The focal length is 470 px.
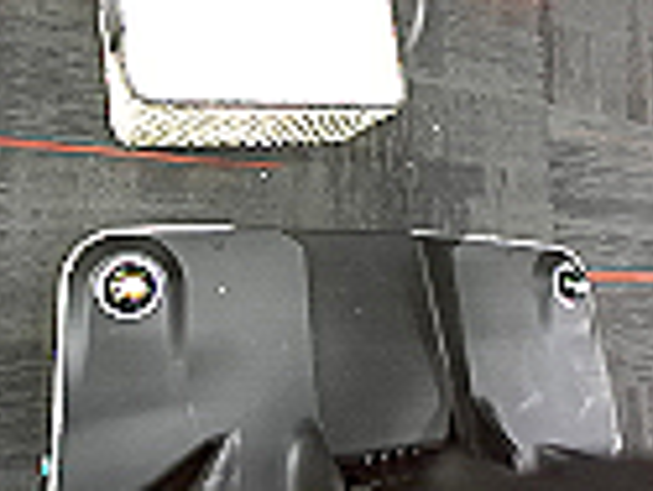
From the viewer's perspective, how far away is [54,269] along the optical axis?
0.614 metres

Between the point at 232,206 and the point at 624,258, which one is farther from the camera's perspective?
the point at 624,258

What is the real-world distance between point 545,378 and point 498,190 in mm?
495

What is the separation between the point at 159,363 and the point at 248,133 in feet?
1.306

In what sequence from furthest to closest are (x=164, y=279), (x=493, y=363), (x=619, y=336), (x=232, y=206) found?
(x=619, y=336)
(x=232, y=206)
(x=493, y=363)
(x=164, y=279)

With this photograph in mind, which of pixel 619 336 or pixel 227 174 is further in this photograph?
pixel 619 336

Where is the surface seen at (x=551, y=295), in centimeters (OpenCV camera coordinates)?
(28.8, 6.4, 61.9)

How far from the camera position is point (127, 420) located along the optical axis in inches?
15.18

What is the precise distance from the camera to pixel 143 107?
1.765ft

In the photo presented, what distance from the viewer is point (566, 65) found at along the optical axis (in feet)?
3.688

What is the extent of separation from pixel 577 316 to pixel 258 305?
42.8 cm

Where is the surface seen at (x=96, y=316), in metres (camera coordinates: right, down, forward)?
(-0.197, 0.060, 0.387)

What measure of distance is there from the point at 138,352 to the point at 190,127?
0.342 metres

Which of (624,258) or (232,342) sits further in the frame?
(624,258)

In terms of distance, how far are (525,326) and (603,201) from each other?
69.3 cm

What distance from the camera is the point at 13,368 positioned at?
578 millimetres

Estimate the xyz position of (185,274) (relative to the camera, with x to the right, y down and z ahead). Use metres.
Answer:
(-0.133, 0.027, 0.434)

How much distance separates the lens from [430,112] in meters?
0.937

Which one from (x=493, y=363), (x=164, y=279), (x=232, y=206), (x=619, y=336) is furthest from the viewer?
(x=619, y=336)

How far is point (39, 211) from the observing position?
0.613m

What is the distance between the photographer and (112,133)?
66.6cm

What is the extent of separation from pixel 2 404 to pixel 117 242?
0.346m

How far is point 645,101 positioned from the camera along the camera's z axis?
1.239 m
